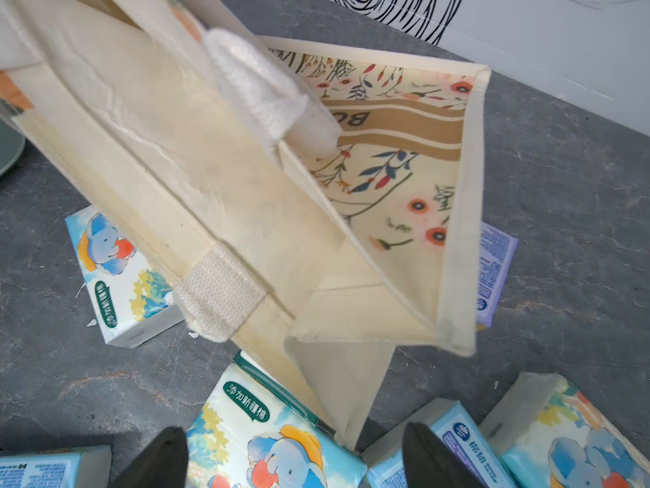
- If you trim the photo inward from its left edge, which gets cut off first, the elephant pack near <273, 460> or the purple pack near <494, 270>? Answer in JSON.
- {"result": "the elephant pack"}
- Would the purple pack near <494, 270> have to move leftward in the image to sit directly above or below the elephant pack near <273, 460>? Answer in JSON.
- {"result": "yes"}
